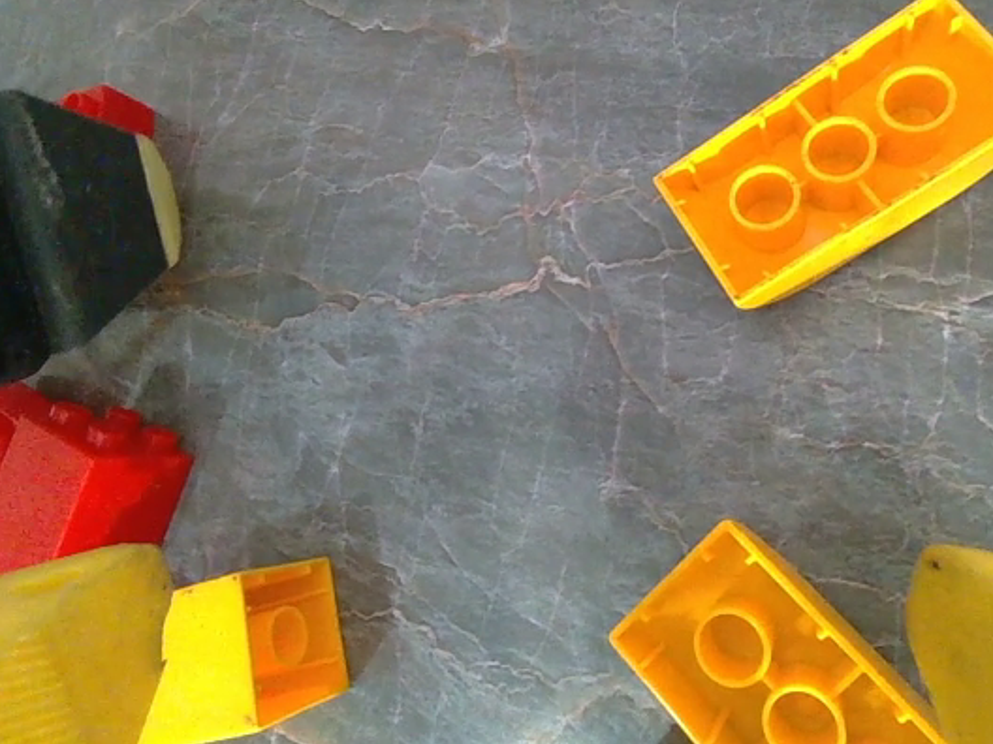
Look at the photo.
If you pull the yellow lego at column 252, row 639 toward the centre of the photo, on which side of it are you, left or right?
A: right B: left
=> A: right
Which word, left or right, makes 'the red lego at column 123, row 109 is not to the ___ of the gripper' false from the camera's view?
A: left B: right
=> A: left
Would the red lego at column 123, row 109 need a longer hook than the yellow lego at column 252, row 639 to pull it in to the camera?
A: no B: yes
=> B: yes
